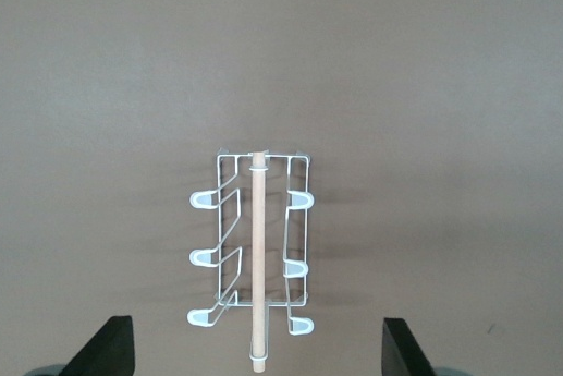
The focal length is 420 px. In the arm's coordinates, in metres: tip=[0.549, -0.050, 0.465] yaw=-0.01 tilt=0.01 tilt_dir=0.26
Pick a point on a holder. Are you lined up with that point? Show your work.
Holder: at (258, 327)
Going straight down, the gripper lands at: (274, 198)
Offset right in the image ≈ -0.018 m
Offset up in the image ≈ -0.123 m
Image right, in the arm's axes = (cos(yaw), sin(yaw)) = (cos(-0.01), sin(-0.01)) = (1.000, -0.010)
Image up, in the arm's axes = (-sin(yaw), cos(yaw)) = (0.010, 1.000)
Move = offset right × image right + offset up × image up = -0.018 × (1.000, -0.010) + (-0.123) × (0.010, 1.000) = (-0.019, -0.123) m
Target = tip + move = (0.549, -0.050) + (-0.019, -0.123) = (0.530, -0.173) m
Distance to move = √((-0.019)² + (-0.123)²) = 0.124 m
Lined up (within 0.02 m)? 0.124 ≥ 0.02, so no
